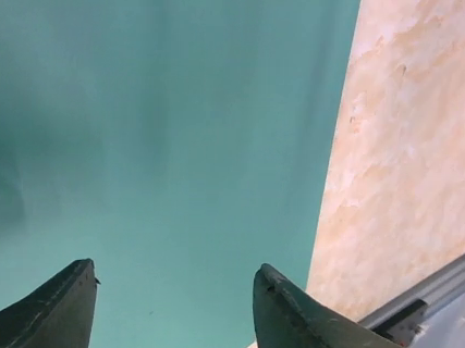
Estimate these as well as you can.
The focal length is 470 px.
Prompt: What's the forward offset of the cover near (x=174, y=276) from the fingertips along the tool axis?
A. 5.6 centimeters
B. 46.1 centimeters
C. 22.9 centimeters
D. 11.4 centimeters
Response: A

